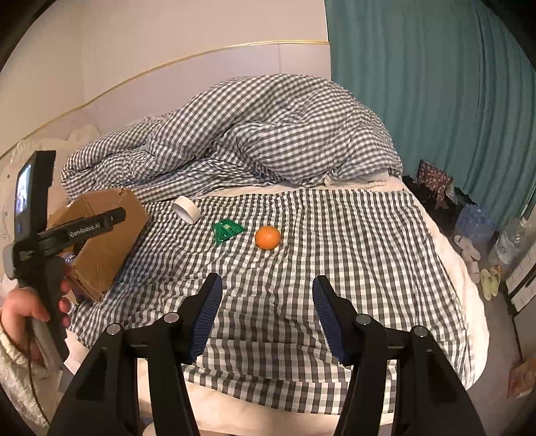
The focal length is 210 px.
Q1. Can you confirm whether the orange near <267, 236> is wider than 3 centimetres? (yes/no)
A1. yes

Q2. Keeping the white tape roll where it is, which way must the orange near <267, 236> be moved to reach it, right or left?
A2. left

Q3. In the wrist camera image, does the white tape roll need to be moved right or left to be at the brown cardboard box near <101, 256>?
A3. left

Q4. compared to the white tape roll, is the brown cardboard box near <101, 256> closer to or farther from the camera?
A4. closer

